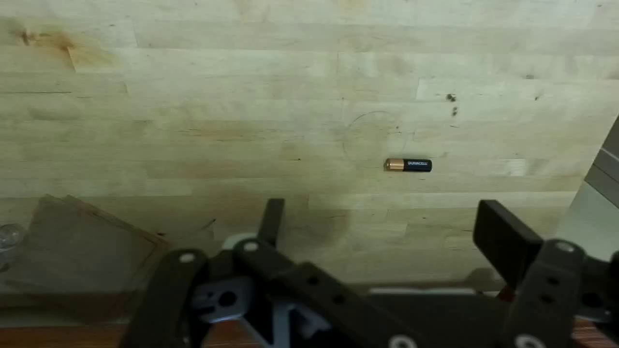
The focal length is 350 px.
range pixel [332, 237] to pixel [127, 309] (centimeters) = 29.4
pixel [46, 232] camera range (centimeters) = 41.9
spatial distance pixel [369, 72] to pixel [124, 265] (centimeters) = 37.4
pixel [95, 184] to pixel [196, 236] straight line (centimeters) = 12.7
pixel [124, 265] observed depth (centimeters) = 44.5
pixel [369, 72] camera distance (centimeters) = 34.1
